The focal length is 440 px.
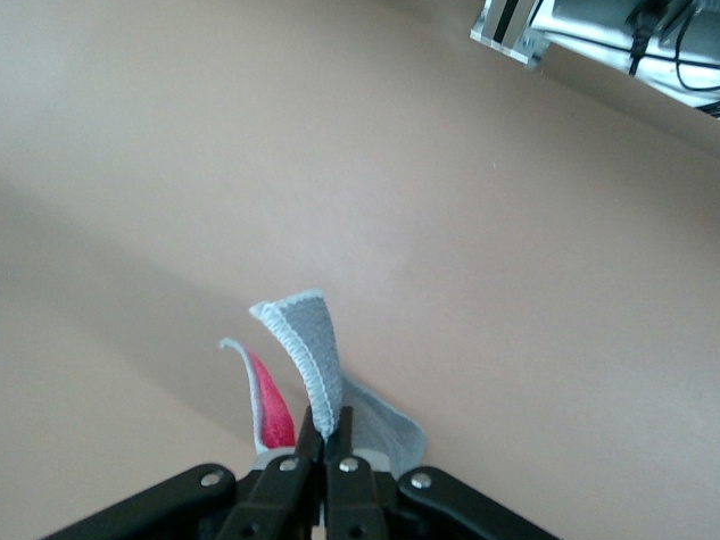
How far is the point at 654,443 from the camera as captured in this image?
41.2 centimetres

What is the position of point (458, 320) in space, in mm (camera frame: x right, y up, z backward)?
(100, -51, -446)

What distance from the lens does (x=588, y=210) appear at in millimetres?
453

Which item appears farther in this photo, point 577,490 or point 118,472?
point 118,472

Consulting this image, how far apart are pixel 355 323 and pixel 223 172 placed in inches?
8.76

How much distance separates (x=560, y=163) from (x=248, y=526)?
0.47 metres

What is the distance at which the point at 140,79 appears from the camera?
20.18 inches

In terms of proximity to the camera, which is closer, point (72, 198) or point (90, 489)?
point (90, 489)

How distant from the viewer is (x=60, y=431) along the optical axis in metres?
0.46

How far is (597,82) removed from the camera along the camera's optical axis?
18.69 inches

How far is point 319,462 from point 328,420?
0.02 m

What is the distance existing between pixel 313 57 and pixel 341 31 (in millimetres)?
46

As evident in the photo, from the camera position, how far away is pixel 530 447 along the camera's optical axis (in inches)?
16.52

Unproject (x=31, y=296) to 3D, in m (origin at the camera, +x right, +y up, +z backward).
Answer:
(-0.361, -0.029, -0.479)

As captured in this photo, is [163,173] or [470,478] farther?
[163,173]

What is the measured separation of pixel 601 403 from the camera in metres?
0.42

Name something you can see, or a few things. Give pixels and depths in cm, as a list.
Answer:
- towel [307,372]: 14.5 cm

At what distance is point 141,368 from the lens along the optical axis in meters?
0.46
